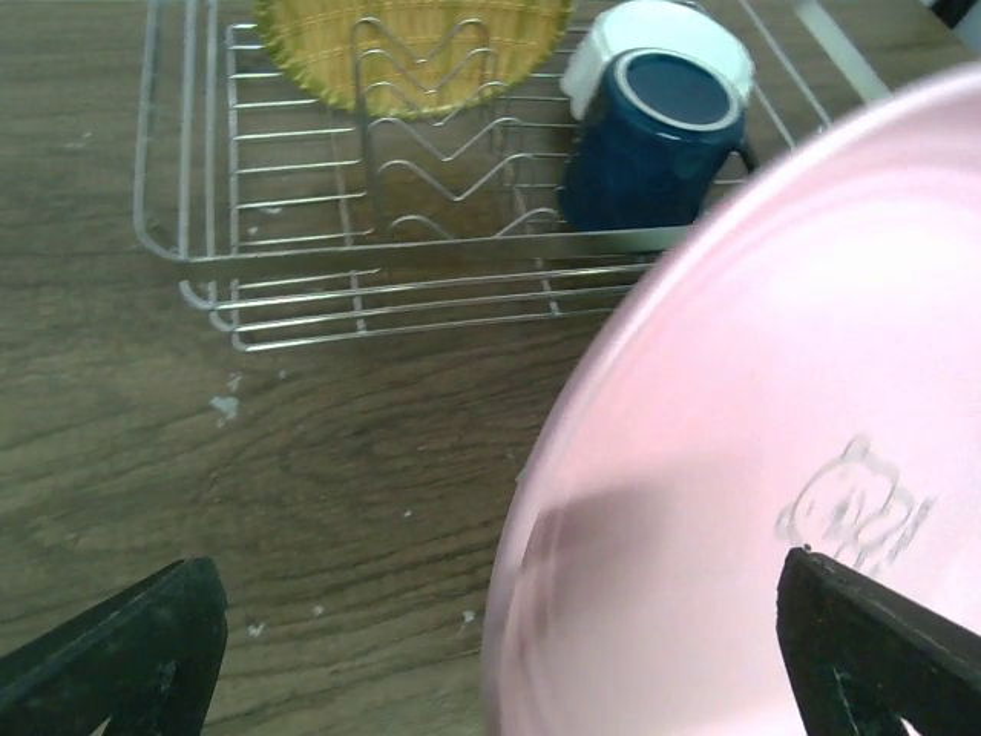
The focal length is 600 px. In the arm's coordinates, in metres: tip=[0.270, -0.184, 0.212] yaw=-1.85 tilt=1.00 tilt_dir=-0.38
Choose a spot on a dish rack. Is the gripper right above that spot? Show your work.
Dish rack: pixel (308, 223)
Where the gripper would land: (430, 690)
Error right in the image ≈ -0.092 m
Error up in the image ≈ 0.262 m
Image right, in the arm's axes = (cos(yaw), sin(yaw)) = (cos(-1.85), sin(-1.85)) = (-0.276, -0.961)
Image up, in the arm's axes = (-sin(yaw), cos(yaw)) = (0.961, -0.276)
Move = error right × image right + error up × image up = -0.092 × (-0.276, -0.961) + 0.262 × (0.961, -0.276) = (0.277, 0.016) m
New position = tip + move = (0.270, -0.184) + (0.277, 0.016) = (0.547, -0.168) m
Length of the move = √(0.277² + 0.016²) = 0.277 m
Lined up (within 0.02 m)? 0.277 ≥ 0.02, so no
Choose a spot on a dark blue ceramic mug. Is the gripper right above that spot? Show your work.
Dark blue ceramic mug: pixel (662, 126)
Where the gripper would land: (430, 690)
Error right in the image ≈ 0.097 m
Error up in the image ≈ 0.245 m
Image right, in the arm's axes = (cos(yaw), sin(yaw)) = (cos(-1.85), sin(-1.85)) = (-0.276, -0.961)
Image up, in the arm's axes = (-sin(yaw), cos(yaw)) = (0.961, -0.276)
Move = error right × image right + error up × image up = 0.097 × (-0.276, -0.961) + 0.245 × (0.961, -0.276) = (0.209, -0.161) m
New position = tip + move = (0.270, -0.184) + (0.209, -0.161) = (0.479, -0.345) m
Length of the move = √(0.209² + (-0.161)²) = 0.264 m
Lined up (within 0.02 m)? 0.264 ≥ 0.02, so no
